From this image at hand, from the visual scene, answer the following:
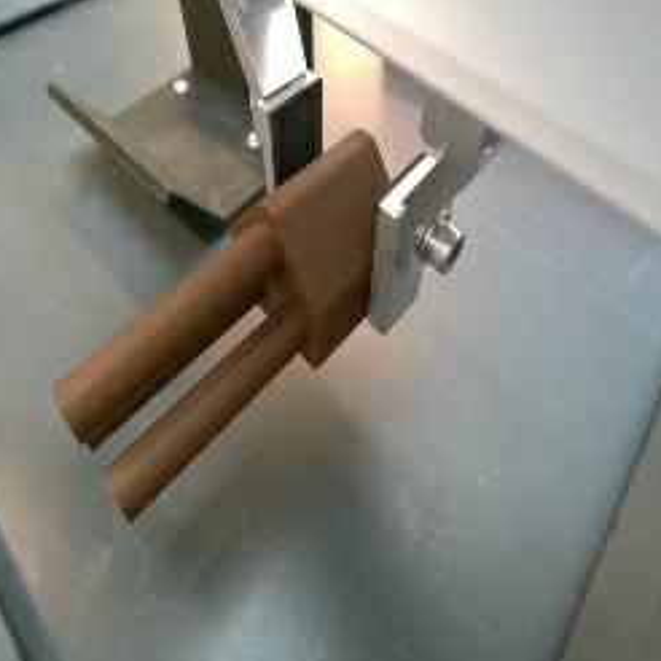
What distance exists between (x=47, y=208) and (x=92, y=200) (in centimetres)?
2.7

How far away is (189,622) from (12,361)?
0.132 meters

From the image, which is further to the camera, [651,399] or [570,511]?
[651,399]

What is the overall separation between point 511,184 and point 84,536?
258mm

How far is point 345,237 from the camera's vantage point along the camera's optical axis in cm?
12.6

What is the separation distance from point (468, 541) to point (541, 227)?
0.146m

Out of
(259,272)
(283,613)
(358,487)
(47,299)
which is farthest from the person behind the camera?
(47,299)

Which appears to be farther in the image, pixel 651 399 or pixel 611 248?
pixel 611 248

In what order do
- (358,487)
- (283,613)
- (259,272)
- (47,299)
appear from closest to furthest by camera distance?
1. (259,272)
2. (283,613)
3. (358,487)
4. (47,299)

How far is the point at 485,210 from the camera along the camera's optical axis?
24.3 cm

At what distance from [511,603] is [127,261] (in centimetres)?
21.6

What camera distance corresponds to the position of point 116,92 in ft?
1.004

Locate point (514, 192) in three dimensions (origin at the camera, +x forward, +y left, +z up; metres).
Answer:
(0.251, -0.109, 0.062)

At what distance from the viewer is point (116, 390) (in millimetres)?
98

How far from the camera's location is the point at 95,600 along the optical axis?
147 mm

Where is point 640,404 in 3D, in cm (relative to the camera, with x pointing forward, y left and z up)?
(18.4, -13.5, -2.4)

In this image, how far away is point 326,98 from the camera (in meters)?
0.300

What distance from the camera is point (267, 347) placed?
122 mm

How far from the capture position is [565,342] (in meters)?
0.200

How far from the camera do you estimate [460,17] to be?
0.072 metres

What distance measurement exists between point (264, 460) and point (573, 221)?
0.648 feet

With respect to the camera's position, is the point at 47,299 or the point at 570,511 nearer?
the point at 570,511

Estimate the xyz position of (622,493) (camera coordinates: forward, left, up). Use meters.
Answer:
(0.165, -0.114, -0.048)
